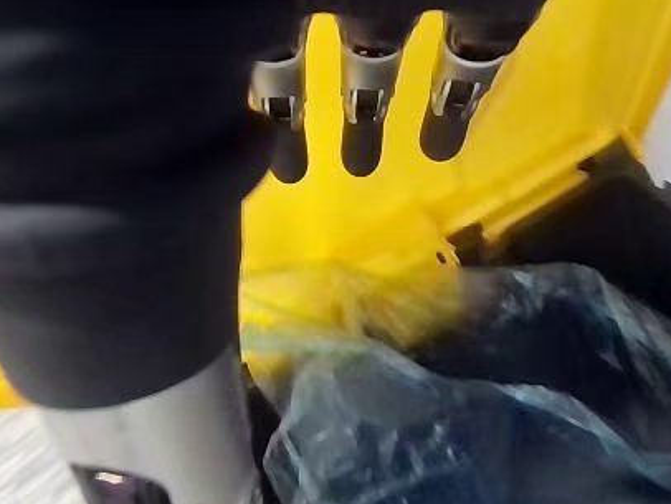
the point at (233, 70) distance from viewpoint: 6 cm
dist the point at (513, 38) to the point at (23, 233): 10 cm
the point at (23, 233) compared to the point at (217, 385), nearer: the point at (23, 233)
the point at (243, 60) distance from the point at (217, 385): 6 cm
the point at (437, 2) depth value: 7 cm
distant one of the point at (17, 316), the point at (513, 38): the point at (513, 38)
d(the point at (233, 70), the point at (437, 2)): 3 cm
